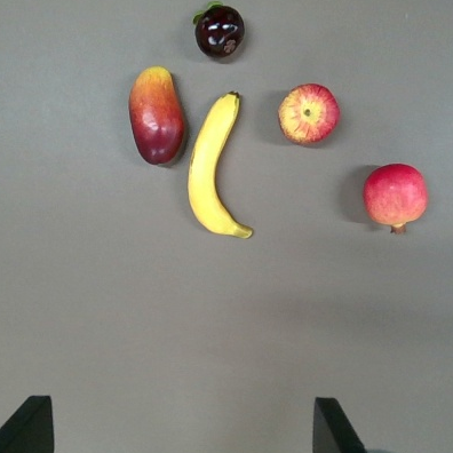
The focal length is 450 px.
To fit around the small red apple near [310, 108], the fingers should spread 2.8 in.
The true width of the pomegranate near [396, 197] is 3.0 in.
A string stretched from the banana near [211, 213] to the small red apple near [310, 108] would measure 7.1 in.
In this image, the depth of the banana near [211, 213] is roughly 23.2 in.
